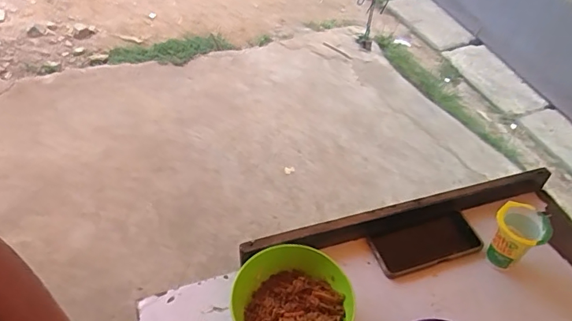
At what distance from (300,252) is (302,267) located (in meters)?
0.02

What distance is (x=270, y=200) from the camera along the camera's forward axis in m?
1.74

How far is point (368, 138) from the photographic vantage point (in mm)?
2039

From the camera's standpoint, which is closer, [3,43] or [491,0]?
[491,0]

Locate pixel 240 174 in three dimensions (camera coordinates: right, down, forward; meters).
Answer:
(-0.178, 0.055, 1.794)

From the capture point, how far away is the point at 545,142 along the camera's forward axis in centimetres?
238.3

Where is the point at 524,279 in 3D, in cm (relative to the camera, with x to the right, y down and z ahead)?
(35.7, 17.9, 69.3)

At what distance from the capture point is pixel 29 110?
6.587 feet

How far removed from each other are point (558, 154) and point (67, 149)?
231.5cm

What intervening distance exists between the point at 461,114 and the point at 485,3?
124.9 centimetres

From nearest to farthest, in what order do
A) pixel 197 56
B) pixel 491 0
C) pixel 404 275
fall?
pixel 404 275 → pixel 491 0 → pixel 197 56

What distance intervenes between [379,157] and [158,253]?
1.01 meters

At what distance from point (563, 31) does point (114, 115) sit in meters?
1.70

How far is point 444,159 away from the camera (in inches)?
81.49

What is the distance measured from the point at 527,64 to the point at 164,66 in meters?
1.68

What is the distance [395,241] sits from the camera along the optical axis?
72.4 cm

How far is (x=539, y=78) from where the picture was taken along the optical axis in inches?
42.36

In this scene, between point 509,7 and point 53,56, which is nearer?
point 509,7

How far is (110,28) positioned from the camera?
2.69 meters

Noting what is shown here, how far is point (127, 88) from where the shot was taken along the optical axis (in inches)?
84.14

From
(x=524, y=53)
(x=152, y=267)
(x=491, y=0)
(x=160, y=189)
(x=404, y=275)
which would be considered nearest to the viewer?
(x=404, y=275)

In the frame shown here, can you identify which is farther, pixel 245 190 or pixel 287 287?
pixel 245 190

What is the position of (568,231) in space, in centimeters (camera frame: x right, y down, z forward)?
(46.3, 11.7, 75.7)
